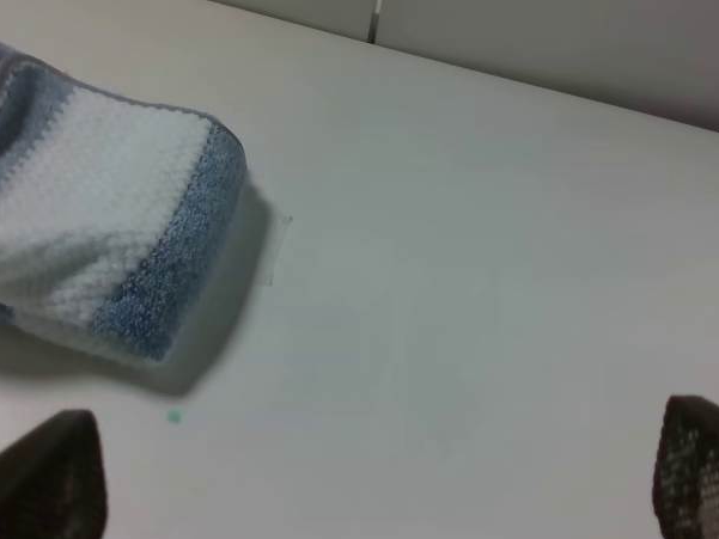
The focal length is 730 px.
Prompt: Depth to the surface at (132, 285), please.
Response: approximately 391 millimeters

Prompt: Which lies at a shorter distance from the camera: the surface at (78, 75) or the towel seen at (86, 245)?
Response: the towel seen at (86, 245)

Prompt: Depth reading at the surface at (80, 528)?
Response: approximately 116 millimeters

